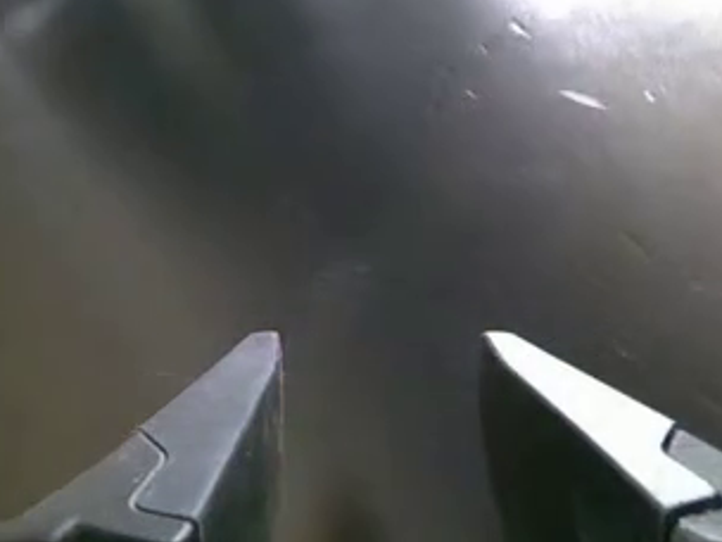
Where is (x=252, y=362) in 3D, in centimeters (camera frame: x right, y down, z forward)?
(-1.3, 1.1, 9.1)

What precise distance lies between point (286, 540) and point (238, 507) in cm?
5.7

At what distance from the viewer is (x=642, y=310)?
0.137 meters

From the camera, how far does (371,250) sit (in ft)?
0.508

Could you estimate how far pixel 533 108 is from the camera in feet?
0.558

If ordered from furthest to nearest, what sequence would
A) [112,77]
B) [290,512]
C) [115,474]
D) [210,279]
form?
[112,77]
[210,279]
[290,512]
[115,474]

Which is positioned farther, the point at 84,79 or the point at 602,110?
the point at 84,79

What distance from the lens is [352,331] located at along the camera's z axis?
5.69 inches

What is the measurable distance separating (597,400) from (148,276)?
4.13 inches

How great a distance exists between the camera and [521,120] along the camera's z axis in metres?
0.168

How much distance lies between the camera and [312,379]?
14.0 cm

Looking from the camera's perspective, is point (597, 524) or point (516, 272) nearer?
point (597, 524)

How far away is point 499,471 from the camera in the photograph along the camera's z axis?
9.9cm

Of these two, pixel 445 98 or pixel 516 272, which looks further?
pixel 445 98

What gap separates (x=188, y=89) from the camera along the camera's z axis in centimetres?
19.6

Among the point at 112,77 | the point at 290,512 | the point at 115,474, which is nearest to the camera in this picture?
the point at 115,474

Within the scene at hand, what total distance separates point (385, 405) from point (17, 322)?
0.083 m

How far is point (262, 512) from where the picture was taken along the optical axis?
0.086m

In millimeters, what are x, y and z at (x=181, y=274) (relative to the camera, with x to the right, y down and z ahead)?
(-38, 1, 160)

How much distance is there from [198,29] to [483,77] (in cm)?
8.4

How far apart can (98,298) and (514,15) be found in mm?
120

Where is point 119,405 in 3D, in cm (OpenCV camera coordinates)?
(-4.5, 2.5, 14.4)

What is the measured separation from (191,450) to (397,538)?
0.061 meters
